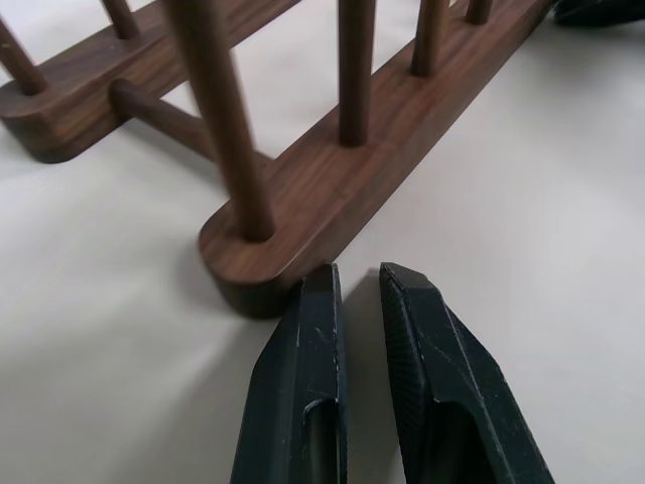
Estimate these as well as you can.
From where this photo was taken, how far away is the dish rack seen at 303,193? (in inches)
Maybe 3.9 inches.
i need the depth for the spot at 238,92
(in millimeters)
66 millimeters.
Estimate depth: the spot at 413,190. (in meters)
That's 0.125 meters.
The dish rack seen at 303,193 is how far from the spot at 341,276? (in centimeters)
About 2.6 centimeters, straight-line.
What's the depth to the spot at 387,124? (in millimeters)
Looks like 111 millimeters.
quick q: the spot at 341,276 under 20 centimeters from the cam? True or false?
True.
